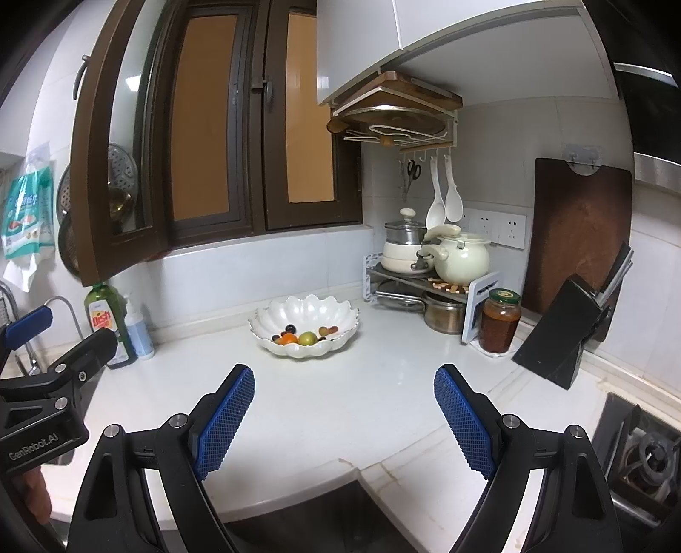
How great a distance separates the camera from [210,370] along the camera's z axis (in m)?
0.55

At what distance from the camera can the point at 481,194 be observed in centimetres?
64.9

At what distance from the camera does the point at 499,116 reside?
1.664 ft

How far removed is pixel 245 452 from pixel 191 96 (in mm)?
1017

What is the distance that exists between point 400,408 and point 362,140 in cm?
69.1

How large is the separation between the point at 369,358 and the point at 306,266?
0.38 m

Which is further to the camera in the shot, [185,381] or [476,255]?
[476,255]

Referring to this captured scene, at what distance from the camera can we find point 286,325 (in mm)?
738

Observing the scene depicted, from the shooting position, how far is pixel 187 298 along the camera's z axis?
26.37 inches

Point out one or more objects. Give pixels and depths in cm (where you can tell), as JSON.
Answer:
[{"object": "stove burner", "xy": [642, 460]}, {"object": "jar", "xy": [499, 321], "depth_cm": 53.2}, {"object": "orange fruit", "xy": [289, 338]}, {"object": "knife block", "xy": [557, 336], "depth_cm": 42.2}, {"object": "pot rack", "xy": [430, 272], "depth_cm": 74.9}]

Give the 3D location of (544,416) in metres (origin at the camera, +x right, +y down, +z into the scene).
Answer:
(0.378, 0.235, 0.349)

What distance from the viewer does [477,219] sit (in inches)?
26.88

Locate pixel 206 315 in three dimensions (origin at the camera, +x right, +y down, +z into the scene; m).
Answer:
(-0.416, 0.069, 0.713)

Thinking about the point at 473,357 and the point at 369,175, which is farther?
the point at 369,175

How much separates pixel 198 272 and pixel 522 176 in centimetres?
92.6

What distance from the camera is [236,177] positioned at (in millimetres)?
769

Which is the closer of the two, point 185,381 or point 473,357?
point 185,381

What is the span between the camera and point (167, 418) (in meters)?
0.38
